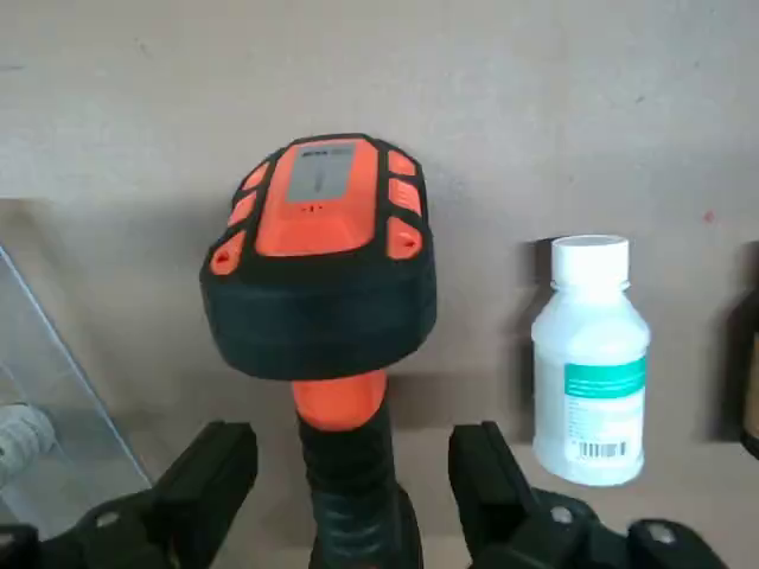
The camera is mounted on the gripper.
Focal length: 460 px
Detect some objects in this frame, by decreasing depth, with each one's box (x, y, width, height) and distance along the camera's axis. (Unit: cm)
- clear plastic container: [0, 247, 149, 291], 23.1 cm
- white ribbed object: [0, 404, 56, 84], 21.3 cm
- white plastic bottle: [531, 235, 119, 251], 17.6 cm
- orange black cordless drill: [200, 134, 236, 435], 11.5 cm

